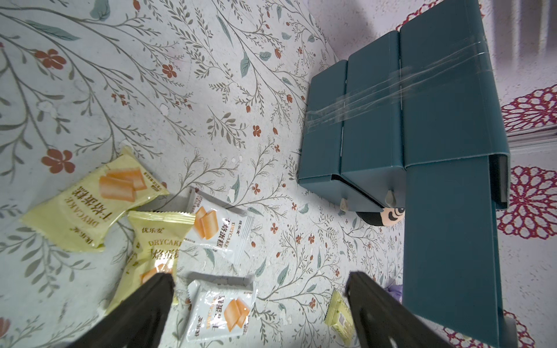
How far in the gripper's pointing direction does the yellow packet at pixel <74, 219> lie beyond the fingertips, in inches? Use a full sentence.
For the fingertips to be even with the yellow packet at pixel <74, 219>, the arm must advance 1.8in.

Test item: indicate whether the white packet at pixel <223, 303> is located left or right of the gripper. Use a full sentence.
Relative to the end effector, the white packet at pixel <223, 303> falls on the left.

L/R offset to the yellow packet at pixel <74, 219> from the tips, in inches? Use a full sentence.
The lateral offset of the yellow packet at pixel <74, 219> from the gripper fingertips is 5.2in left.

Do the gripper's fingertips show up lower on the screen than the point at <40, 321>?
No.

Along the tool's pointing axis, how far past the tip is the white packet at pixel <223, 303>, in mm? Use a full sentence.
In the gripper's forward direction, the gap from the tips to the white packet at pixel <223, 303> measures 61mm.

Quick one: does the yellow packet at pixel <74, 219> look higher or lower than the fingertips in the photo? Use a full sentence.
In the photo, the yellow packet at pixel <74, 219> appears higher than the fingertips.

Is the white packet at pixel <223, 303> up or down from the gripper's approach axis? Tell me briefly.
Go down.

